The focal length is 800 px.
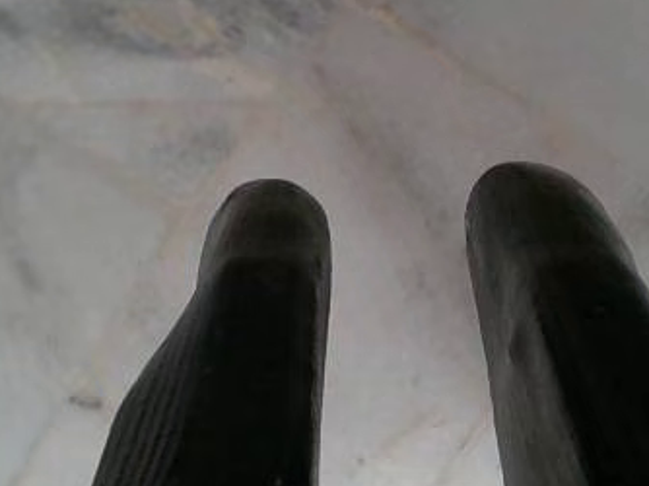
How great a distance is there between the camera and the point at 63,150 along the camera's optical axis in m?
0.73

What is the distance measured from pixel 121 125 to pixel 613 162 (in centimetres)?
42.7

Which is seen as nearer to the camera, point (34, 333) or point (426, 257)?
point (426, 257)

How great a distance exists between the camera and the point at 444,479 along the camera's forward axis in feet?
2.16

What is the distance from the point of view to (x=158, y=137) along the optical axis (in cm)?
70.8

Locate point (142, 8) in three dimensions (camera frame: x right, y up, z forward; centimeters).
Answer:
(-16.6, 21.4, 71.4)

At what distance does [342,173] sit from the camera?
2.212 ft

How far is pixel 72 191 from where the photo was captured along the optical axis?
727 mm

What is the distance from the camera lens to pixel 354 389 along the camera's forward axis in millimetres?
672

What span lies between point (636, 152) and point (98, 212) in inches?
18.36

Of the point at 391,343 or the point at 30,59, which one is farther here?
the point at 30,59

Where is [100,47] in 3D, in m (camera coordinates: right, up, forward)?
(-0.206, 0.180, 0.723)

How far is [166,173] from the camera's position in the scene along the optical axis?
707mm

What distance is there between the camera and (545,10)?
2.102ft

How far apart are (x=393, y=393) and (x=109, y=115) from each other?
35.2cm

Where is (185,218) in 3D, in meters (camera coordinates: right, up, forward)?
(-0.122, 0.022, 0.703)

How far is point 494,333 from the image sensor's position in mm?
88

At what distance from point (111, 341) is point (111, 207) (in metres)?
0.12

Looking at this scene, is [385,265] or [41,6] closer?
[385,265]

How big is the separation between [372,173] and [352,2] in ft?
0.49

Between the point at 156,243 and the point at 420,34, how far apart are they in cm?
29.4
